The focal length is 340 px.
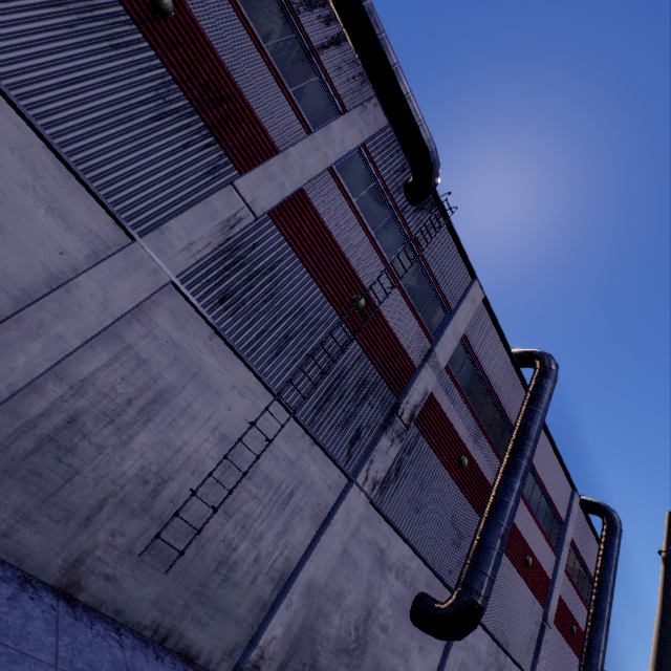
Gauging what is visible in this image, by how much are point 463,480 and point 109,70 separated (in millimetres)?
16032

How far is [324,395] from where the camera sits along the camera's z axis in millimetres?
9297

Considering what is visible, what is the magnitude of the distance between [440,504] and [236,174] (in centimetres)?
1262

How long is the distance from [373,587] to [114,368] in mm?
9469

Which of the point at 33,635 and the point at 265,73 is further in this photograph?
the point at 265,73

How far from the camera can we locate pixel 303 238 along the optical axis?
9.16 metres

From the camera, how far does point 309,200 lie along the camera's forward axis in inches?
369

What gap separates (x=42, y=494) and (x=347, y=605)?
26.6ft

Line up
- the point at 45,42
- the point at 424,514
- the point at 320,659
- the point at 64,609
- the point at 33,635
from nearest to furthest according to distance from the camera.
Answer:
the point at 33,635 < the point at 64,609 < the point at 45,42 < the point at 320,659 < the point at 424,514

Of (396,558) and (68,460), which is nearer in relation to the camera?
(68,460)

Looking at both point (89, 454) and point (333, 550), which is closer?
point (89, 454)

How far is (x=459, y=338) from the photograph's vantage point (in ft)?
44.0

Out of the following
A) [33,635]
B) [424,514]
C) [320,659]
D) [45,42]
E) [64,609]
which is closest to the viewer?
[33,635]

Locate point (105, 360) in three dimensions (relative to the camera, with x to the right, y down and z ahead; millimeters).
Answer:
(-4250, 455, 6195)

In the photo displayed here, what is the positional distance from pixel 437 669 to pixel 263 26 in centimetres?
2067

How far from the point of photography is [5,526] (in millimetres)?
5258

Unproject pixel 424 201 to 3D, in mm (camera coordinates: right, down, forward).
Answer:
(3377, -5096, 12789)

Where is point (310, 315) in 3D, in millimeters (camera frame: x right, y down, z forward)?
(-673, -558, 9164)

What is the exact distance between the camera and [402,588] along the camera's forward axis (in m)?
10.8

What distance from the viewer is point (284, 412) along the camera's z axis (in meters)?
8.48

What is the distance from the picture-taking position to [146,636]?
20.7ft

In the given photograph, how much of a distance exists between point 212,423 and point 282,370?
2063 mm

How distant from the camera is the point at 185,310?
7121 millimetres
